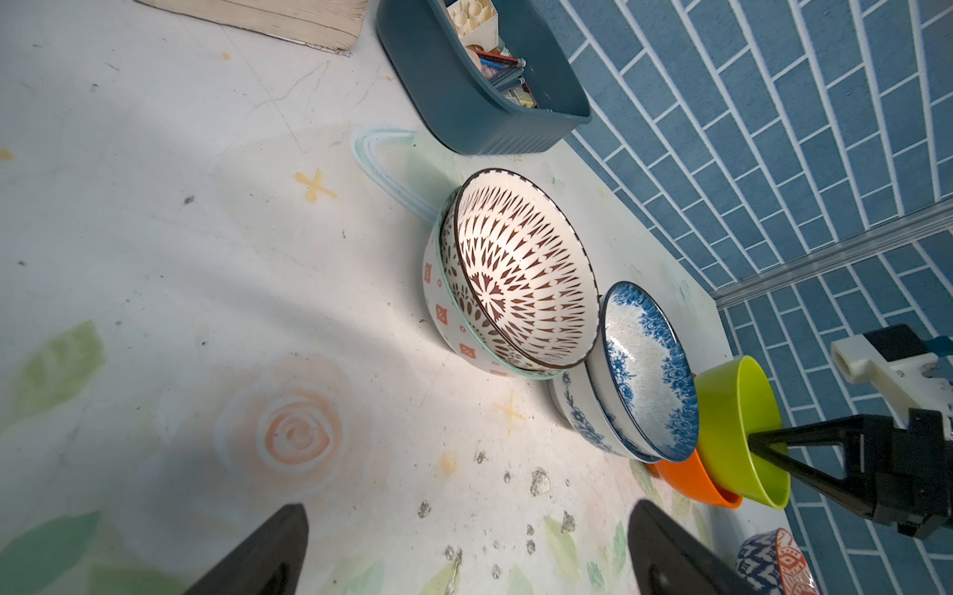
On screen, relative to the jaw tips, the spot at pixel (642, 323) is higher.
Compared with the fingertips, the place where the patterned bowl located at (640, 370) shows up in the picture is higher.
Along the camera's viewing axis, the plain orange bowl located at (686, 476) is 10.7 in out.
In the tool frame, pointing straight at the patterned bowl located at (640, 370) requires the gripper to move down.
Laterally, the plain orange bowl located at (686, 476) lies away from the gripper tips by 7.1 in right.
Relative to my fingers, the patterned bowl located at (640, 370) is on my right.
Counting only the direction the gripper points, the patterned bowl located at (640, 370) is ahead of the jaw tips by 6.8 in.
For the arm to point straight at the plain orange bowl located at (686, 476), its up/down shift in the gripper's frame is 5.6 in down.
